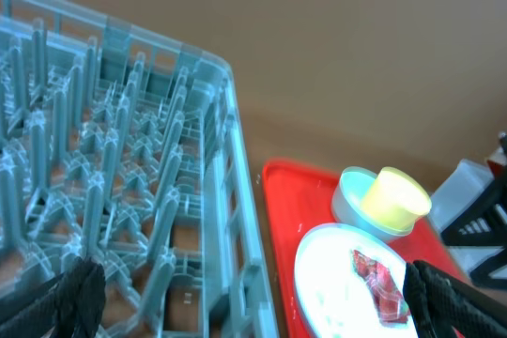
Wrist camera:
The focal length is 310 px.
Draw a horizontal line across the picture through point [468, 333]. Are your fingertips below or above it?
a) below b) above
b) above
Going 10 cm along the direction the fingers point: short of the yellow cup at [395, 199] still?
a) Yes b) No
a) Yes
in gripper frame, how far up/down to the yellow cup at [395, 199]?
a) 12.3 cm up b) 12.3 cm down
b) 12.3 cm down
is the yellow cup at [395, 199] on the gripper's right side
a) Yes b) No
a) Yes
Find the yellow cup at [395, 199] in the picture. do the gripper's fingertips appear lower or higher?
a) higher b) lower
b) lower
